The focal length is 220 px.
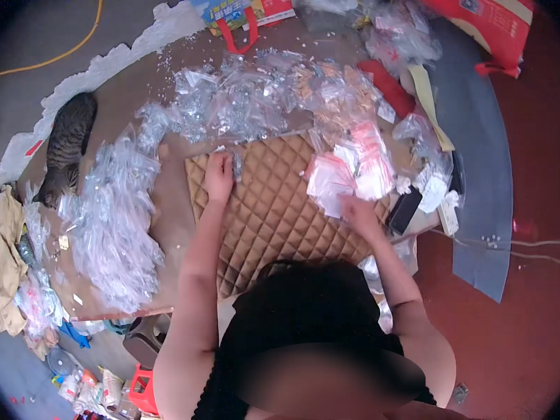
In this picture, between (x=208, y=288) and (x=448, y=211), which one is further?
(x=448, y=211)

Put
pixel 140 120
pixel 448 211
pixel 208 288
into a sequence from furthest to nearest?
pixel 448 211 > pixel 140 120 > pixel 208 288

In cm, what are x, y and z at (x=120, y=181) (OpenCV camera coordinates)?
(-47.1, -8.7, 50.7)

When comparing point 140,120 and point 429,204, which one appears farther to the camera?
point 429,204

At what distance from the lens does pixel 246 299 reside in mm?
589

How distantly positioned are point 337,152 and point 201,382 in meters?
0.58

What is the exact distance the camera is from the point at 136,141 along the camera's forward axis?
50.6cm

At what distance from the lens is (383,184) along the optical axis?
582mm

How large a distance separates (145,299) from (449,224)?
109.9cm

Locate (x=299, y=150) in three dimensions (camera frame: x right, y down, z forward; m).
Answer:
(0.053, -0.162, 0.567)

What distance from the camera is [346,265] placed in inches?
23.38

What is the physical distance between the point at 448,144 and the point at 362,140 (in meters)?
0.27

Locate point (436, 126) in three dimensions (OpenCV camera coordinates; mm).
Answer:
(438, -237, 452)

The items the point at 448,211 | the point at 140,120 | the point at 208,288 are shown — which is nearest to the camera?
the point at 208,288

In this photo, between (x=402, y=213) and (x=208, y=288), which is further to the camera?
(x=402, y=213)

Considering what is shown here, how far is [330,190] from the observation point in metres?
0.59

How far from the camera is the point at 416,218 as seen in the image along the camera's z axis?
2.021 feet

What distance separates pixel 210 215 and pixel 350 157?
400 millimetres

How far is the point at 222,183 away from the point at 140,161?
28.2 centimetres

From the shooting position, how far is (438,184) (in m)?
0.58

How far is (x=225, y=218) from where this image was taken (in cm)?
59.0

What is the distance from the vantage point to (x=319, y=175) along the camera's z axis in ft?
1.88

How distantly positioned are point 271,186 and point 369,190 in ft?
0.93
